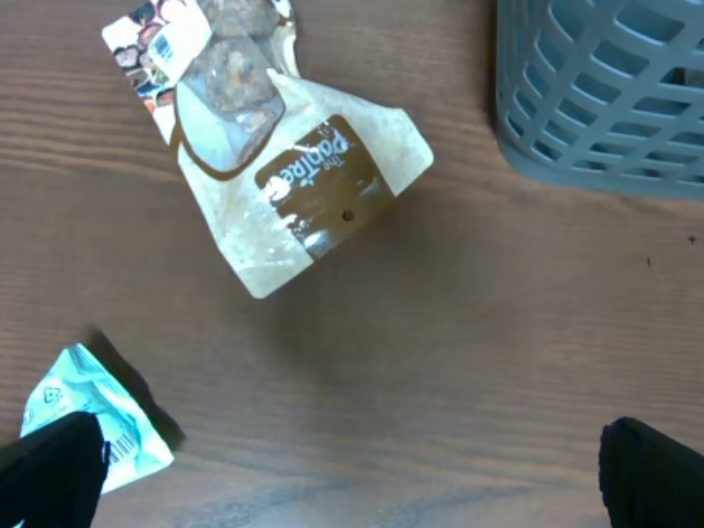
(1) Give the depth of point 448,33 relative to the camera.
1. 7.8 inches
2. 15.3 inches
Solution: 2
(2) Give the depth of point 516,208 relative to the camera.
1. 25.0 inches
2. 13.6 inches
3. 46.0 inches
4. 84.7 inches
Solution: 2
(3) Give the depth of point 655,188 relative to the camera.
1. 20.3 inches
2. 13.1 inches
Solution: 2
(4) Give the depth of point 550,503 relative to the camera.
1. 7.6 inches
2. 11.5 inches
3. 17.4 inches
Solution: 2
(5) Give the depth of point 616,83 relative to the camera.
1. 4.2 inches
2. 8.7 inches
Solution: 2
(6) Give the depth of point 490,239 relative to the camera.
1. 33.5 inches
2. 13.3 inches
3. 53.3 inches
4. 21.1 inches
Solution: 2
